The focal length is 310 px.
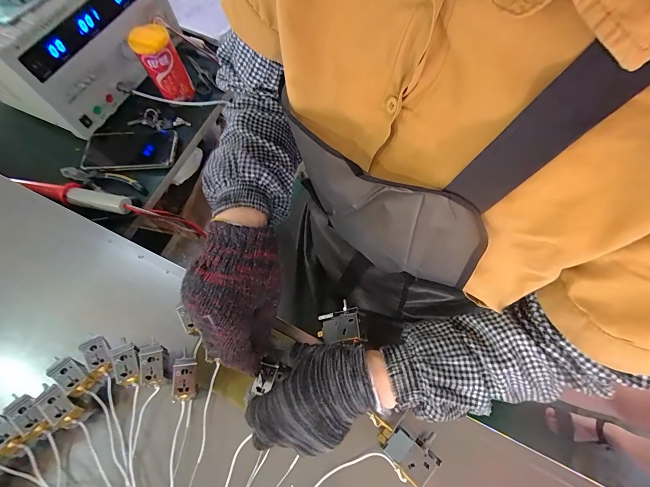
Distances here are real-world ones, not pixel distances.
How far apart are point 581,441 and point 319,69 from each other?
4.345 feet

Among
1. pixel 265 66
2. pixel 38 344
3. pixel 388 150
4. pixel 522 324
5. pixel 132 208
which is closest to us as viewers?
pixel 388 150

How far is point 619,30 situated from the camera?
4.54 inches

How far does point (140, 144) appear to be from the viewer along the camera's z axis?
27.27 inches

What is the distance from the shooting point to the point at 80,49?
1.721 feet

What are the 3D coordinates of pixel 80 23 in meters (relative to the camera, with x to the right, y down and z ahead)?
(-0.398, -0.358, 0.511)

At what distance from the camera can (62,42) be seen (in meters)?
0.502

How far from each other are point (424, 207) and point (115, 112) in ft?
2.188

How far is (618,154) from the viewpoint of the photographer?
0.468ft

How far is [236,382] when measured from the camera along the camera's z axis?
0.388 metres

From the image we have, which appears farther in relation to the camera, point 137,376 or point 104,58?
point 104,58

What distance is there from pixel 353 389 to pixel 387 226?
15.4 centimetres

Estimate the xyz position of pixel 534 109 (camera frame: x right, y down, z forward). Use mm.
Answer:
(104, -66, 155)

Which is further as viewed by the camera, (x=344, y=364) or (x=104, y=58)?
(x=104, y=58)

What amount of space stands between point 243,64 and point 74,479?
49.7 centimetres

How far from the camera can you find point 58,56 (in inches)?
19.81

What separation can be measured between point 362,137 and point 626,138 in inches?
5.89

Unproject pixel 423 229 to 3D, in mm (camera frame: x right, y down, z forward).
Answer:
(73, -10, 231)

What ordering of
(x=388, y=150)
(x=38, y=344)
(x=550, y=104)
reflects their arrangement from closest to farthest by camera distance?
(x=550, y=104), (x=388, y=150), (x=38, y=344)

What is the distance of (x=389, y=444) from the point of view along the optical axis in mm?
339

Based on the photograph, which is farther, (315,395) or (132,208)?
(132,208)

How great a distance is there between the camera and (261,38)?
11.54 inches

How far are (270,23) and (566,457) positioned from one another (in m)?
1.348
